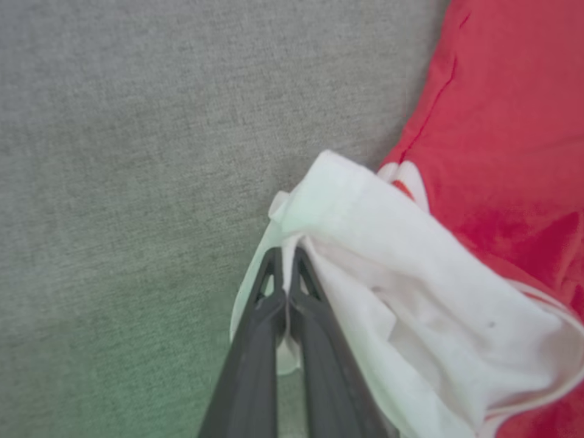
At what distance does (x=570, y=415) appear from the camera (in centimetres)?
11.7

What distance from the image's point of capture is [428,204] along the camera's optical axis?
4.66 inches

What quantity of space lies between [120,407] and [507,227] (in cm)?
16.0

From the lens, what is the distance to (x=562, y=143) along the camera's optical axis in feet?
0.439

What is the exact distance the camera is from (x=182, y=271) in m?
0.105

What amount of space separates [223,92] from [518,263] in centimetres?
13.9

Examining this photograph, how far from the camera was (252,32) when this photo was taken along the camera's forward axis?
124mm

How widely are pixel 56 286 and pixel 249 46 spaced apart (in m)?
0.116

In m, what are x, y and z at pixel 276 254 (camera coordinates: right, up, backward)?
(-0.005, -0.011, -0.092)

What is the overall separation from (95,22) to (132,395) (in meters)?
0.144

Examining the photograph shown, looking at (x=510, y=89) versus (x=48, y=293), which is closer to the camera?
(x=48, y=293)

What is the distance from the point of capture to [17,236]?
0.098m

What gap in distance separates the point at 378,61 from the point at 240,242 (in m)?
0.099

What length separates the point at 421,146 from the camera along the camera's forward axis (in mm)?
122

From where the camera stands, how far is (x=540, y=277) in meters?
0.120

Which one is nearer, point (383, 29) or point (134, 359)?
point (134, 359)

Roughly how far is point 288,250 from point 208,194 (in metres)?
0.039

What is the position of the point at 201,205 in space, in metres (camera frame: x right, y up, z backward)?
(-0.033, 0.005, -0.109)

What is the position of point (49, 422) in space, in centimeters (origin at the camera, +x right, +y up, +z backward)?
(-8.0, -6.7, -9.4)

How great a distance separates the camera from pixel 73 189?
0.338 feet

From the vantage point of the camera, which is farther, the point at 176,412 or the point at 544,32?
the point at 544,32
